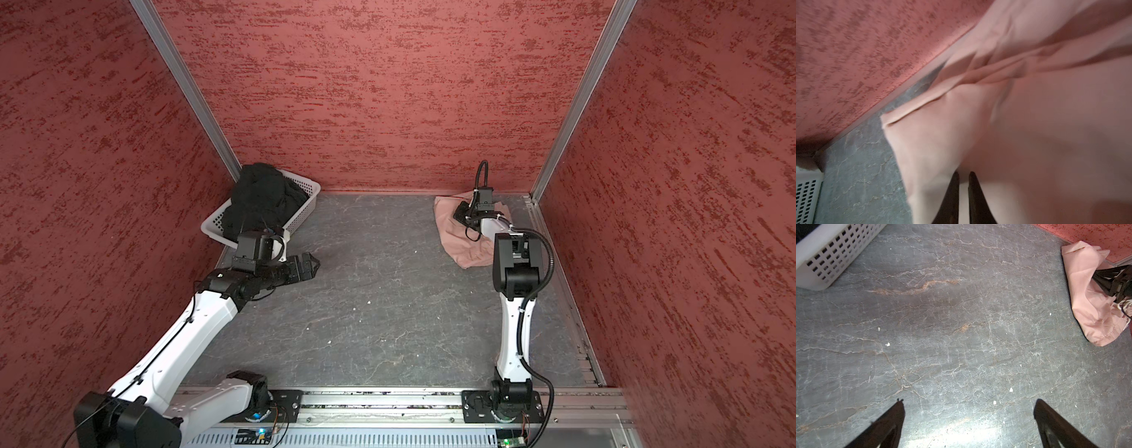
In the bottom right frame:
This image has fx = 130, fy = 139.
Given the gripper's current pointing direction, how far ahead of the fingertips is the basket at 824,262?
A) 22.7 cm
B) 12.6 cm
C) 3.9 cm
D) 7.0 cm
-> B)
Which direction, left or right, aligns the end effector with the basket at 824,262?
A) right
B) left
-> B)
